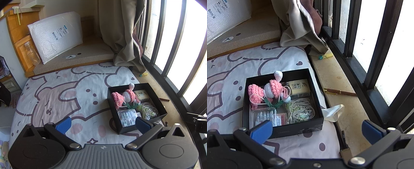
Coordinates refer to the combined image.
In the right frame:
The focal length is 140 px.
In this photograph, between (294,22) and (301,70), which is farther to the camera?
(294,22)

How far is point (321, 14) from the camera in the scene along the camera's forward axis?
0.621 meters

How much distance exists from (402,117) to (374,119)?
3.92 inches

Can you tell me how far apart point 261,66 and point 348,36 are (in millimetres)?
348

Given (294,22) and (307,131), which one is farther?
(294,22)

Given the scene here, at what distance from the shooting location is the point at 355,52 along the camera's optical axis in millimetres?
448

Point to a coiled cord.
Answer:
(301, 108)

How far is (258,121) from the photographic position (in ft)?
1.141

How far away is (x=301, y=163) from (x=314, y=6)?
28.60 inches

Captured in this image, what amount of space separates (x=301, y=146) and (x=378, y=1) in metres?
0.408

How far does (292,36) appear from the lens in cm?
58.9

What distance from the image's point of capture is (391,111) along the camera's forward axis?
0.315 meters

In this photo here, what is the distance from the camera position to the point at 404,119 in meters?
0.232

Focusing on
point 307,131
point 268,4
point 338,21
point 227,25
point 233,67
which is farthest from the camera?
point 268,4

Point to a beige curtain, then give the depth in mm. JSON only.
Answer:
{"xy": [295, 3], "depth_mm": 462}

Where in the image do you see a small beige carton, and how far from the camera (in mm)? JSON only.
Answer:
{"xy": [299, 86], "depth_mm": 426}

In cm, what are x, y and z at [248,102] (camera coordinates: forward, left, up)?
(36.6, 17.8, -4.9)

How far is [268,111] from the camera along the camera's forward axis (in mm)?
360

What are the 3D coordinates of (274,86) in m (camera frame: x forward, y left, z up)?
(0.380, 0.101, -0.006)

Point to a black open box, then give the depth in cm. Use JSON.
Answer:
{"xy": [315, 95], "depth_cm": 37.2}

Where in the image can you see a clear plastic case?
(263, 116)

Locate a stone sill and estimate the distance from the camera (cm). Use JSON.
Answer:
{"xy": [334, 78], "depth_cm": 55.4}

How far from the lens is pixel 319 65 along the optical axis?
1.987 ft
